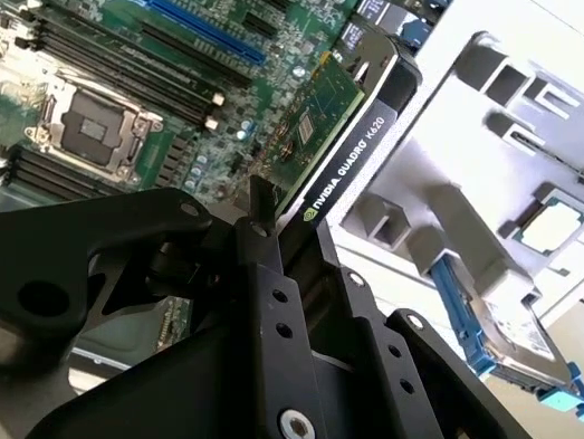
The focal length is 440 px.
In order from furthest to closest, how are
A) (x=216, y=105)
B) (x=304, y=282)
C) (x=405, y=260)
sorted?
1. (x=405, y=260)
2. (x=216, y=105)
3. (x=304, y=282)

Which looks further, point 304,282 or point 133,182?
point 133,182

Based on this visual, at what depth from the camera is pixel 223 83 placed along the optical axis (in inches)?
13.62

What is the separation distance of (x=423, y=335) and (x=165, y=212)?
6.9 centimetres

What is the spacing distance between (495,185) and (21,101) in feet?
1.382

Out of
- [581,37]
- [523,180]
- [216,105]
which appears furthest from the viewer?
[523,180]

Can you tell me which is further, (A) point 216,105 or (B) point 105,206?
(A) point 216,105

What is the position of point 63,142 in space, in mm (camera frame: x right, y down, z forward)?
(-194, -65, 362)

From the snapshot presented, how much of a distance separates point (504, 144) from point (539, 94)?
0.056m

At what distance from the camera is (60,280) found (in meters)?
0.068

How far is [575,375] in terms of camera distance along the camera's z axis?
1.210 ft

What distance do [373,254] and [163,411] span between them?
0.417 metres

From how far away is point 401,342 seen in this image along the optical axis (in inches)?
3.84

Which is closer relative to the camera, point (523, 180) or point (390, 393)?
point (390, 393)

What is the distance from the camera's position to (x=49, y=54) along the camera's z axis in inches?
12.86

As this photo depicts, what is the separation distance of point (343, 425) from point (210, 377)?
0.080 ft

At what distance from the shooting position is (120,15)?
31.8 centimetres

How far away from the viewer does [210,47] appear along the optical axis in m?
0.332

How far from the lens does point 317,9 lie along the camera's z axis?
324 mm

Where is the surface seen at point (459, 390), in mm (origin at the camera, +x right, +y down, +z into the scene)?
(36, 37, 97)

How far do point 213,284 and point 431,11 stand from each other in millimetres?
190

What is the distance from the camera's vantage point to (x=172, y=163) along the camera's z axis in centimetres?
37.2

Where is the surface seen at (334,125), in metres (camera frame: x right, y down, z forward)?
(0.012, -0.026, 0.125)
